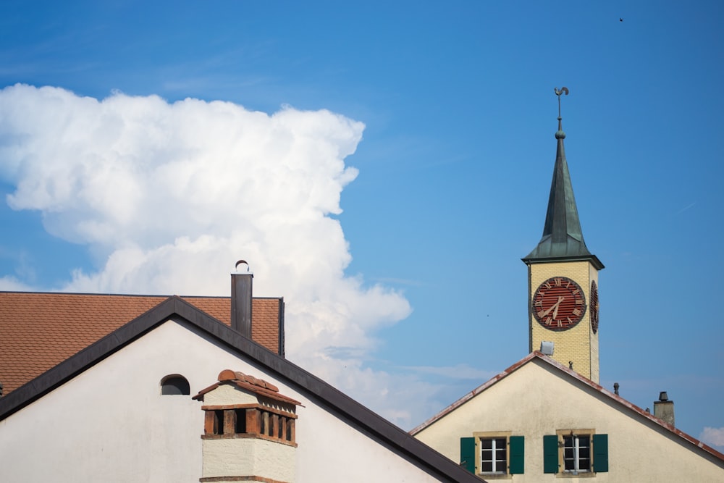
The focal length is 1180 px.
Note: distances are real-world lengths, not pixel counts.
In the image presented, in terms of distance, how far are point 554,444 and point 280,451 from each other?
15507 millimetres

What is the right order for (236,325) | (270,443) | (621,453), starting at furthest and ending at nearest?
(621,453) > (236,325) > (270,443)

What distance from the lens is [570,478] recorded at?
31234mm

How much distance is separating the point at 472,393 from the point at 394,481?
13539 mm

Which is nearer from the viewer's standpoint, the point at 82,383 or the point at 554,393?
the point at 82,383

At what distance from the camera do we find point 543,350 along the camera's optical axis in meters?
36.3

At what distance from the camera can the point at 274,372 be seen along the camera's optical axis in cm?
2008

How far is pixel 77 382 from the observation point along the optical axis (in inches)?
796

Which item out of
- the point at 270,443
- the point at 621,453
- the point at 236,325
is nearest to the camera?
the point at 270,443

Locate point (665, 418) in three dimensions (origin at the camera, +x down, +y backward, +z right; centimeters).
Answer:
(531, -3550, 913)

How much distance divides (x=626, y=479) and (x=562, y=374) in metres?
3.42

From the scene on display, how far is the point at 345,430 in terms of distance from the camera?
1988 cm

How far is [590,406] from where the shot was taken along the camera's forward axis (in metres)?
31.9

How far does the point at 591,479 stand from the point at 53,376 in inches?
637

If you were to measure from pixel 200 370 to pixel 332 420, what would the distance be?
242cm

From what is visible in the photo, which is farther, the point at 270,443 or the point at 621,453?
the point at 621,453

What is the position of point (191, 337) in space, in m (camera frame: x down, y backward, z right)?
(1.66, -20.31, -2.93)

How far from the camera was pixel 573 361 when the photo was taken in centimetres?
4294

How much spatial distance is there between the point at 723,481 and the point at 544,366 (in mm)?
5723

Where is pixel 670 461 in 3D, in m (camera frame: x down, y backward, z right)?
(5.66, -30.34, 7.92)

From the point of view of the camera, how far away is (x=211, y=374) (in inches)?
791

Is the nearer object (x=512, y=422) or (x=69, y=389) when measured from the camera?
(x=69, y=389)

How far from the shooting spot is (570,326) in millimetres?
43281
